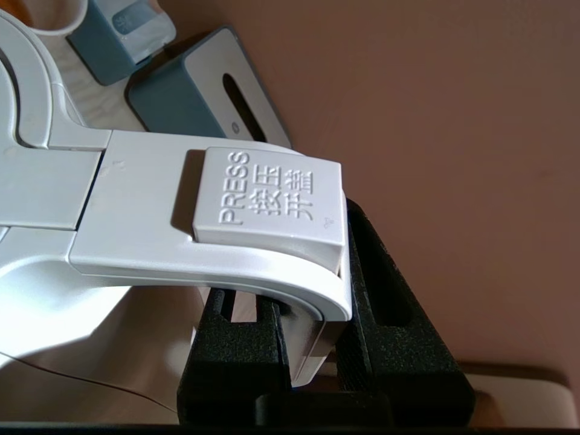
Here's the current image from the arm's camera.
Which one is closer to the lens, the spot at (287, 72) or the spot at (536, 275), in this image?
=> The spot at (287, 72).
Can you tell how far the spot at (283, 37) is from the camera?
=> 37.9 centimeters.
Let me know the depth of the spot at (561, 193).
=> 39.9 centimeters.
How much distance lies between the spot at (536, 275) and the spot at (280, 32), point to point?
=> 40.4 centimeters.
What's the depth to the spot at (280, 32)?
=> 37.7 centimeters.
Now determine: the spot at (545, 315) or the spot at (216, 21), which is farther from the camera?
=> The spot at (545, 315).
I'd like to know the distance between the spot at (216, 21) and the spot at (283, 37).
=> 7.1 centimeters.
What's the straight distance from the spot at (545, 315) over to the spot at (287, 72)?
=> 44.4 centimeters.
